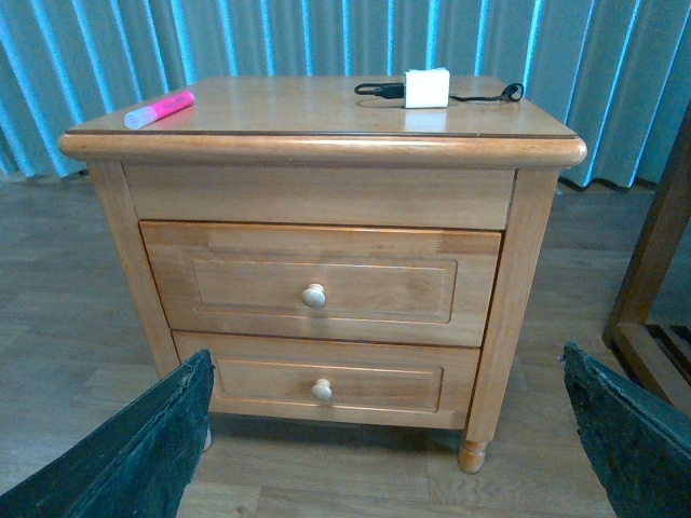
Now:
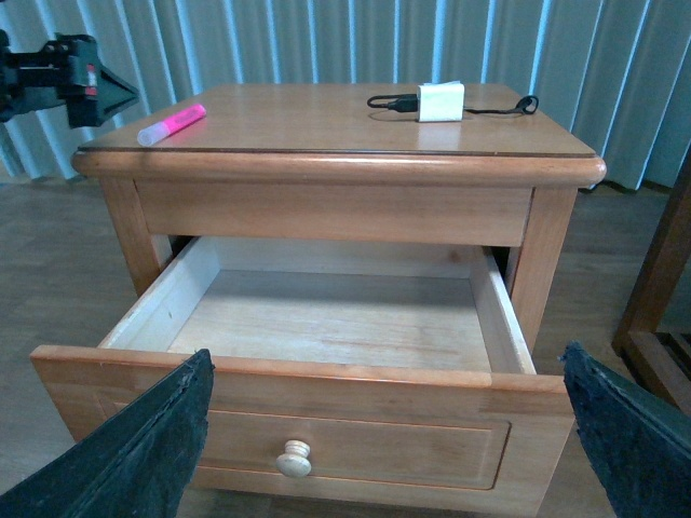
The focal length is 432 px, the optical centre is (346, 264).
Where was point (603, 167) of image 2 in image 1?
[583, 148]
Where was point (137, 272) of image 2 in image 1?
[126, 258]
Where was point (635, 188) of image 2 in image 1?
[627, 185]
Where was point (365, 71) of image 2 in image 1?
[359, 69]
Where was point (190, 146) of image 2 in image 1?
[177, 129]
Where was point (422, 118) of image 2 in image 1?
[408, 104]
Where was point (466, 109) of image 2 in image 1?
[452, 96]
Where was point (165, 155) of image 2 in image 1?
[152, 138]
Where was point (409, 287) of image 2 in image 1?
hidden
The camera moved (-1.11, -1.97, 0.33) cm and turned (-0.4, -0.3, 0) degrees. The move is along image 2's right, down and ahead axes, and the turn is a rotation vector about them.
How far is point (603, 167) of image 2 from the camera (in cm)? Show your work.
Same point in image 1: (583, 148)
Lens distortion: small
With the camera's turn undone = (583, 148) rotated by (0.4, 0.3, 0) degrees = (586, 144)
Shift in y = 144 - 167 = -23 px
Pixels from centre = 144 - 264 = -120 px
Depth = (focal length * move down - pixels from centre * move ahead) / shift = (432 * (-1.97) - (-120) * 0.33) / (-23) = (-851.04 - (-39.6)) / (-23) = -811.44 / (-23) = 35.3 cm
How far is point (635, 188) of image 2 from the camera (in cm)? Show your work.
Same point in image 1: (627, 185)
Lens distortion: small
With the camera's turn undone = (627, 185) rotated by (0.4, 0.3, 0) degrees = (631, 182)
Shift in y = 182 - 188 = -6 px, too small to triangulate
Depth by eye ≈ 145.6 cm
